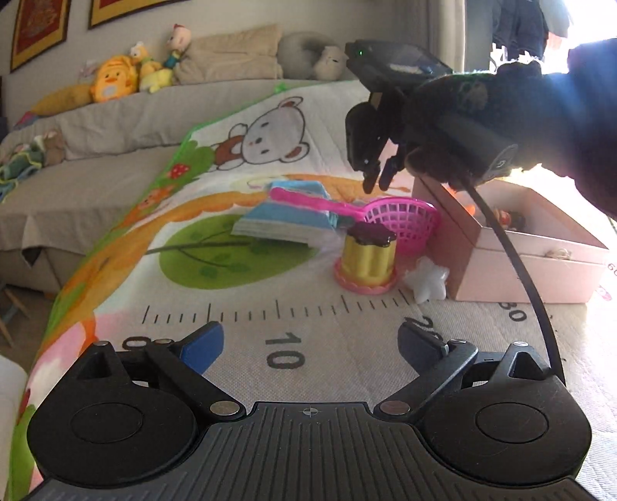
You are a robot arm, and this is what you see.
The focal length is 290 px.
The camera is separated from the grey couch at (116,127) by 104.8 cm.
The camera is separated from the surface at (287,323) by 19.6 cm.
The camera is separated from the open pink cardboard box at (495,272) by 19.9 cm.
